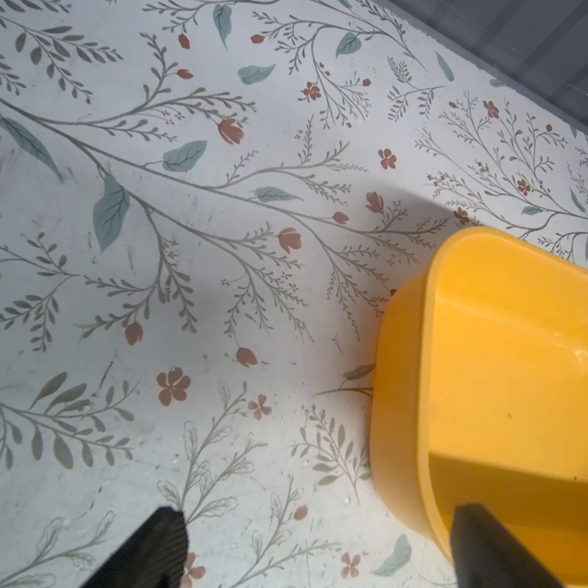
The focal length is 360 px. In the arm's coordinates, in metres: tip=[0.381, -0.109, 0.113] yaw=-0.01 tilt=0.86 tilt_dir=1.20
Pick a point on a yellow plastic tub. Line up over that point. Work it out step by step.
Yellow plastic tub: at (545, 401)
Spot straight below the gripper: (243, 487)
Error right in the image ≈ 0.223 m
Error up in the image ≈ 0.047 m
Image right, in the arm's axes = (cos(yaw), sin(yaw)) = (cos(-0.01), sin(-0.01)) = (1.000, -0.010)
Image up, in the arm's axes = (-sin(yaw), cos(yaw)) = (0.010, 1.000)
Move = error right · image right + error up · image up = 0.223 · (1.000, -0.010) + 0.047 · (0.010, 1.000) = (0.223, 0.045) m
New position = tip + move = (0.381, -0.109) + (0.223, 0.045) = (0.604, -0.064) m
Length of the move = √(0.223² + 0.045²) = 0.227 m
Already lined up (within 0.02 m)? 0.227 ≥ 0.02, so no
